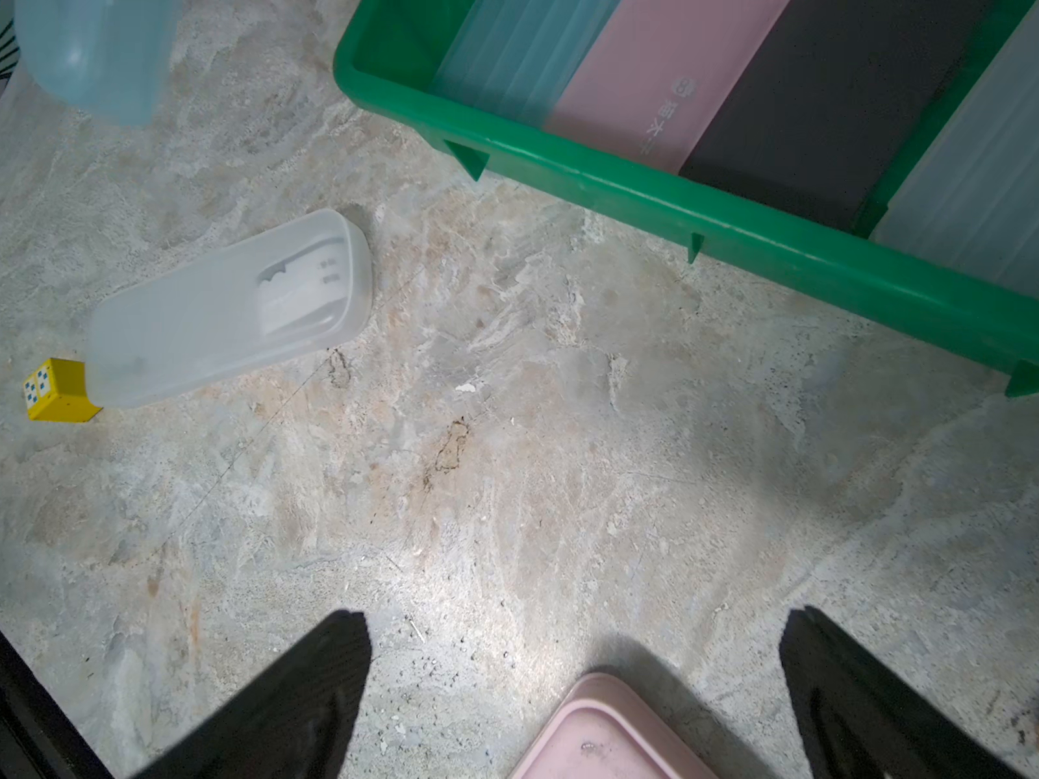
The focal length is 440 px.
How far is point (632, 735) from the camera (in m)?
0.159
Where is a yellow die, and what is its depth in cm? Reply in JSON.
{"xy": [56, 398], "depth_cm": 28.5}
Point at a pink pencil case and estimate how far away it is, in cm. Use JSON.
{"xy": [671, 52], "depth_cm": 21.7}
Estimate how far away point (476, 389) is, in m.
0.226
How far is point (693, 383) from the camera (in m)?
0.197
